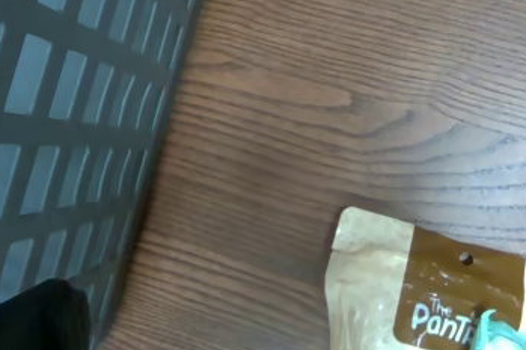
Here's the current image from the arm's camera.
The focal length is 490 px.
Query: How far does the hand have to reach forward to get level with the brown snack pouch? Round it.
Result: 6 in.
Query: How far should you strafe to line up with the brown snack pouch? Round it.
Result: 2 in right.
